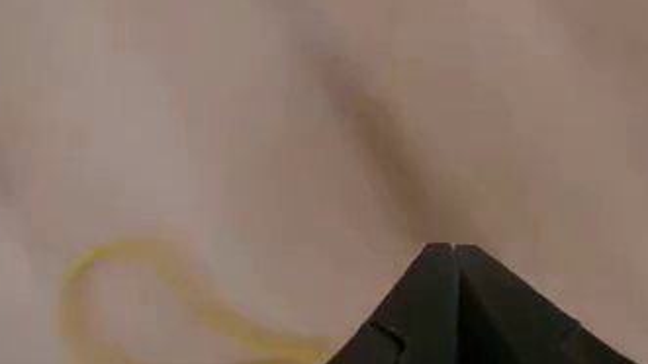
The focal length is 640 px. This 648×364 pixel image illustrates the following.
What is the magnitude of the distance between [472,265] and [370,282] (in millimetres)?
65

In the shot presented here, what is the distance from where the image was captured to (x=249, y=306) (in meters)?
0.162

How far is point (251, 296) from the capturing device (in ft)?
0.531

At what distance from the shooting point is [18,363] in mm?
174

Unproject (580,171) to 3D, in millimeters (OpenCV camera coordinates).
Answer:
(61, -3, 145)

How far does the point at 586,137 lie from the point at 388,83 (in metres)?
0.049

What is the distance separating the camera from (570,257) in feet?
0.488

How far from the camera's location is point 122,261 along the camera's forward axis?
0.165 m

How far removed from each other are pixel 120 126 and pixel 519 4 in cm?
10.0

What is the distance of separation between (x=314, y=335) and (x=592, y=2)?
0.104 m

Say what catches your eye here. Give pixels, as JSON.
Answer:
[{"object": "yellow band", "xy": [163, 323]}]

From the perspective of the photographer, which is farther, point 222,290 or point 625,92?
point 222,290

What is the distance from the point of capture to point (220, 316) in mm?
164

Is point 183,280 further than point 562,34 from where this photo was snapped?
Yes

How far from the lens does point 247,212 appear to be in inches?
6.25

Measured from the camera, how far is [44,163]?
16.4 cm

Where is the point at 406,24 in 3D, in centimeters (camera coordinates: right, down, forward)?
(1.9, -3.7, 14.6)
